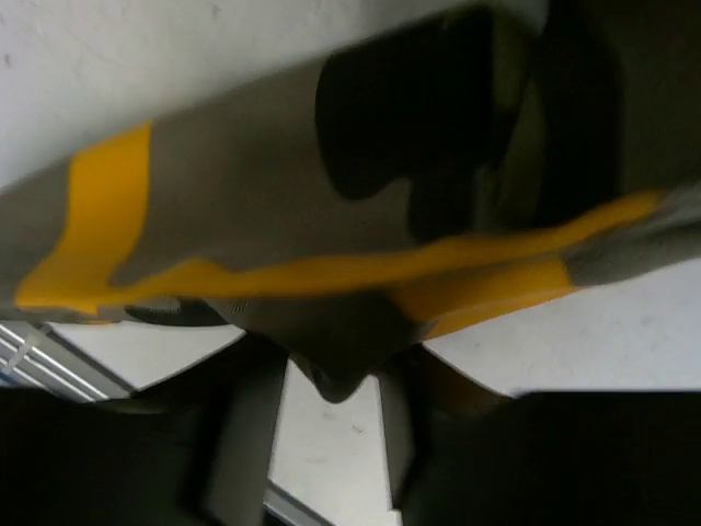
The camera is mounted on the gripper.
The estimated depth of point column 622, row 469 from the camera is 1.2 inches.
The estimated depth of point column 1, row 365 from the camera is 10.7 inches.
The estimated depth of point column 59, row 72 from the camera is 4.7 inches.
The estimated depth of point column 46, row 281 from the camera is 5.2 inches.
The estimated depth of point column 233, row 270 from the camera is 4.7 inches.
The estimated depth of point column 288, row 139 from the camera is 4.0 inches.
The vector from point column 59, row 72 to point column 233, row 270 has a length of 2.9 inches.
